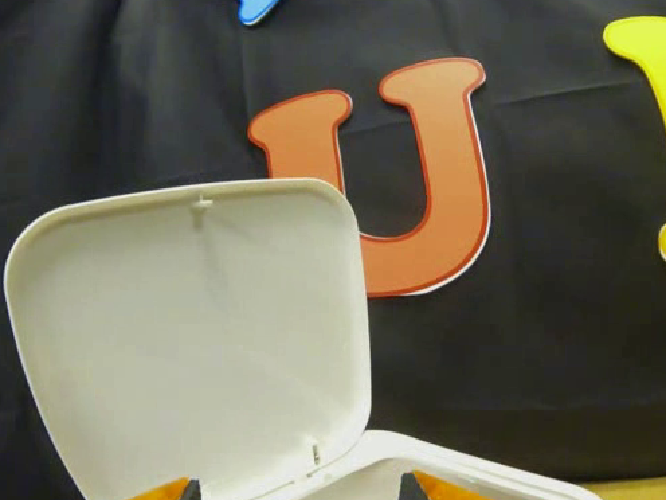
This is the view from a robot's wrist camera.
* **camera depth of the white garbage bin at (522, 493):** 16.5 cm
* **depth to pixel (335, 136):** 49.5 cm
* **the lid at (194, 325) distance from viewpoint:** 18.4 cm
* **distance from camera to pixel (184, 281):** 18.1 cm
